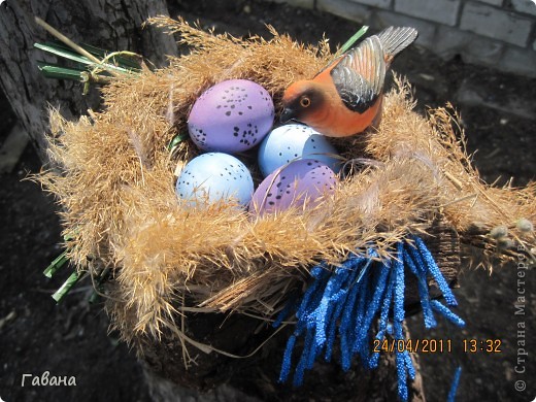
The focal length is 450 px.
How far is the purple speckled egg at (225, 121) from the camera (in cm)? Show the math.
Edge pixels: (188, 116), (274, 116)
Real span ≈ 5.4 cm
Apparent span = 274 - 188 = 86 px
Distance from the camera = focal length × real span / apparent span = 450 × 5.4 / 86 = 28.3 cm
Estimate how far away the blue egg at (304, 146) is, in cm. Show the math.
Edge pixels: (257, 156), (336, 152)
Real span ≈ 5.0 cm
Apparent span = √((336 - 257)² + (156 - 152)²) = 79 px
Distance from the camera = focal length × real span / apparent span = 450 × 5.0 / 79 = 28.5 cm
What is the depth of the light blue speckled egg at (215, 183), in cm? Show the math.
Edge pixels: (177, 180), (254, 188)
Real span ≈ 4.6 cm
Apparent span = √((254 - 177)² + (188 - 180)²) = 77 px
Distance from the camera = focal length × real span / apparent span = 450 × 4.6 / 77 = 26.9 cm
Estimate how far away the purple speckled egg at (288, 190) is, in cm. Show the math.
Edge pixels: (252, 197), (337, 177)
Real span ≈ 5.0 cm
Apparent span = √((337 - 252)² + (197 - 177)²) = 87 px
Distance from the camera = focal length × real span / apparent span = 450 × 5.0 / 87 = 25.9 cm
